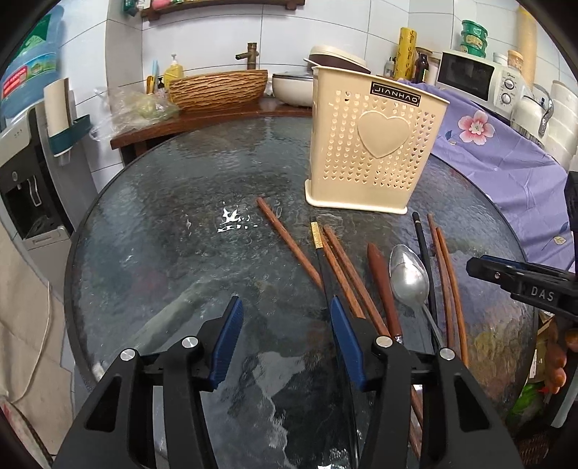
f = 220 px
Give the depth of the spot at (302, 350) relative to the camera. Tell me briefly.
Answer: Depth: 0.140 meters.
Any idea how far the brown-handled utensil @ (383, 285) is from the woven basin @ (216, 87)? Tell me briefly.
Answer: Around 0.723 meters.
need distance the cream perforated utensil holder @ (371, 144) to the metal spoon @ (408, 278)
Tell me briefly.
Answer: 0.133 meters
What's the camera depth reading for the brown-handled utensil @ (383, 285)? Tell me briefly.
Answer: Roughly 0.168 meters from the viewpoint.
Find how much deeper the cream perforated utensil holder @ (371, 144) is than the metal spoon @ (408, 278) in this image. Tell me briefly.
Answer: 0.031 meters farther.
